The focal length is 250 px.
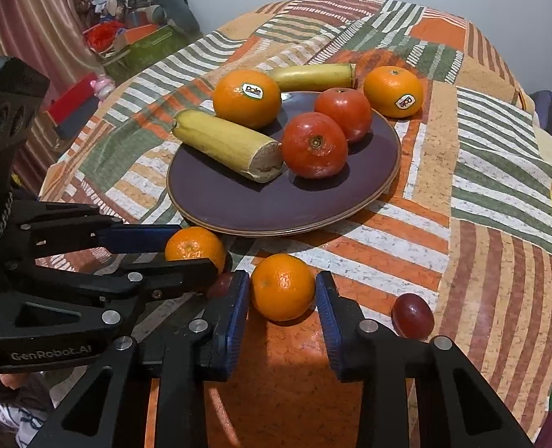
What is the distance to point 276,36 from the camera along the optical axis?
0.39 meters

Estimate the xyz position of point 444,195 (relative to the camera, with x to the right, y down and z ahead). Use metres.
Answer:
(0.131, -0.022, 0.162)

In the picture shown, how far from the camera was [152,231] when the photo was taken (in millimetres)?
142

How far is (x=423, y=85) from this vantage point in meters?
0.24

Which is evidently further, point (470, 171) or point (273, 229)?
point (470, 171)

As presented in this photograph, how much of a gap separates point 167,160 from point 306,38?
36.9 cm

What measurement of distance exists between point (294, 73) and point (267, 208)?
0.609ft

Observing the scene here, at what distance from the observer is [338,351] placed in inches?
2.71

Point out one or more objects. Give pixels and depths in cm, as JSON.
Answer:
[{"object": "striped patchwork cloth", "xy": [491, 193], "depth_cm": 15.1}, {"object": "purple plate", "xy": [288, 205], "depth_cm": 16.9}]

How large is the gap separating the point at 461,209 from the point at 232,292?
0.563 feet

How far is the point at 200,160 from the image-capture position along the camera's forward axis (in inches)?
8.43

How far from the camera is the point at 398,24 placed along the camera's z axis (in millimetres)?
343

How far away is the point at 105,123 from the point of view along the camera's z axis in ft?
1.07

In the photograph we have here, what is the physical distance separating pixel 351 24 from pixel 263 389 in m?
0.52

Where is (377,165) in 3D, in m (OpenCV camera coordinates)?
(0.073, -0.042, 0.168)

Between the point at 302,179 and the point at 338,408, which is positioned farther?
the point at 302,179

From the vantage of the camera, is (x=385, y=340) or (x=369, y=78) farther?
(x=369, y=78)

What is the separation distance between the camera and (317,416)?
0.09 m
